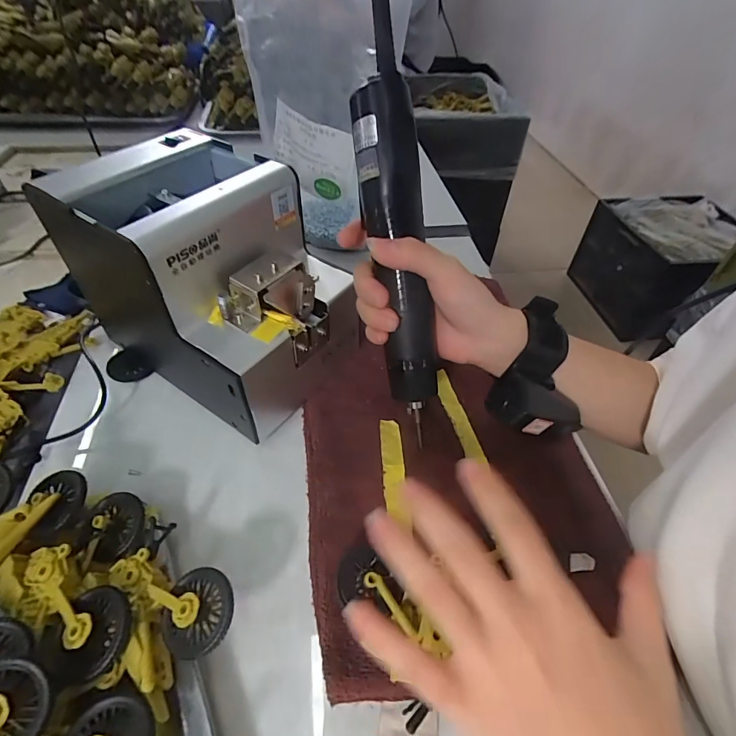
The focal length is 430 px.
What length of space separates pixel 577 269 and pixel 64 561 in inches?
70.66

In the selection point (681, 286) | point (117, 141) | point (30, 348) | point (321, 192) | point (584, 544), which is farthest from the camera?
point (681, 286)

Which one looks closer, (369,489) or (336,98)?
(369,489)

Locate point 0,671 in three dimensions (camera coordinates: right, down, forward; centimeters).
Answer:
(-15.2, 12.6, 17.6)

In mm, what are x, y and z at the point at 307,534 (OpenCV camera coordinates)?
(-39, 107, 273)

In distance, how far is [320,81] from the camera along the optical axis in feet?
1.552

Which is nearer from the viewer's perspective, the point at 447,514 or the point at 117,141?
the point at 447,514

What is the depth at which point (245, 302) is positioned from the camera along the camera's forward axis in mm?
286

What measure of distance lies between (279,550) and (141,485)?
0.108 m

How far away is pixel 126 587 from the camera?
0.219 m

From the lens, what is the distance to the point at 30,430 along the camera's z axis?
312 mm

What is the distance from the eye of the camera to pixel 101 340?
374mm

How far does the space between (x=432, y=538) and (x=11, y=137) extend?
0.848 meters

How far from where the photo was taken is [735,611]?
201 millimetres

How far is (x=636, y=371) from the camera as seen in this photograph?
33.2 cm

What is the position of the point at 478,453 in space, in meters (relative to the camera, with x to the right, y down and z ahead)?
(0.081, 0.062, 0.310)

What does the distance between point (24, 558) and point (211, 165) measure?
286 mm

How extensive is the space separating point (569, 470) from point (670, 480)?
0.222 ft

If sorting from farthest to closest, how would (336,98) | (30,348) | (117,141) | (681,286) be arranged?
(681,286)
(117,141)
(336,98)
(30,348)

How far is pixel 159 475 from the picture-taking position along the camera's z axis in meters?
0.299

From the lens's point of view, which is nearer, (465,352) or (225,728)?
(225,728)

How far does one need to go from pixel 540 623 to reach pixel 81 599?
0.707ft

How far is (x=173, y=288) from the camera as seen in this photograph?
0.255 meters
